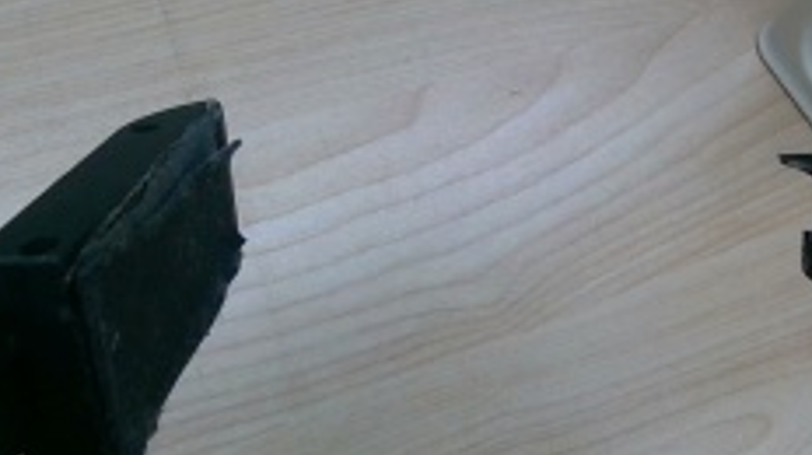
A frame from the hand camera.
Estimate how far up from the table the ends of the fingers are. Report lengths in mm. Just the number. 112
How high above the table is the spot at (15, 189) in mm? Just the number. 0
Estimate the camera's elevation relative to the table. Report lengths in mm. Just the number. 201
